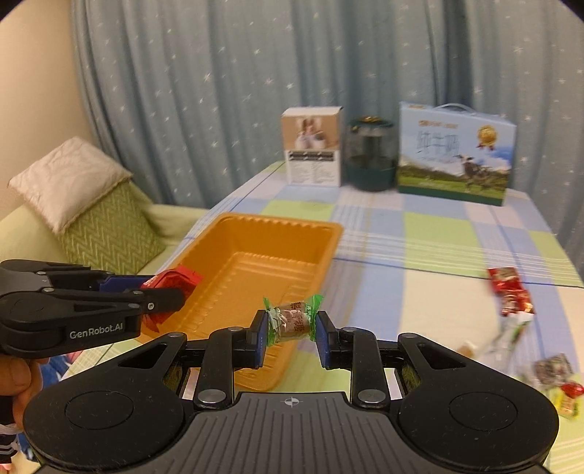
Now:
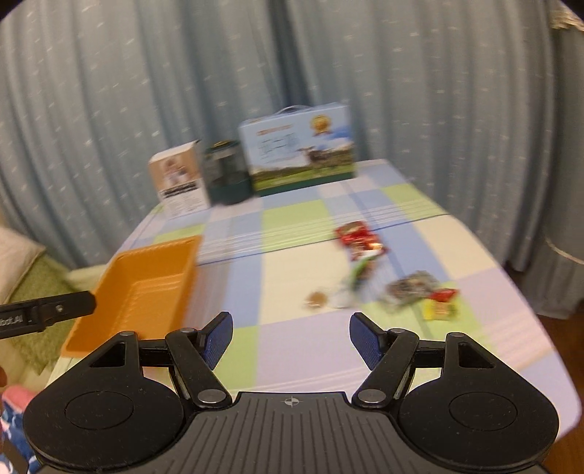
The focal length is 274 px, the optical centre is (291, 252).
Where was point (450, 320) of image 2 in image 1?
[570, 420]
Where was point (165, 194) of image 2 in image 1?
[292, 156]
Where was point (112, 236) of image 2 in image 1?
[212, 180]
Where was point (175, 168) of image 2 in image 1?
[312, 131]
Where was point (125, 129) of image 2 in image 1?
[254, 73]
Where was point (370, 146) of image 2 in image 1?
[515, 174]
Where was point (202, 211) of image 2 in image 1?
[330, 188]
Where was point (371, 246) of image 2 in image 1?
[524, 305]
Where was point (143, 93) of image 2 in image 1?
[284, 39]
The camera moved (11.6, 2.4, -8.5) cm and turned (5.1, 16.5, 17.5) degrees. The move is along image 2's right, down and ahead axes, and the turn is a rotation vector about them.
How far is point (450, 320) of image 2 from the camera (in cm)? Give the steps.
Match in image 1: (570, 420)
Lens distortion: too large to triangulate
Depth ≈ 30.6 cm
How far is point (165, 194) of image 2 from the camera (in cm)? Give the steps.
Match in image 1: (292, 156)
Lens distortion: too large to triangulate
Depth ≈ 70.2 cm
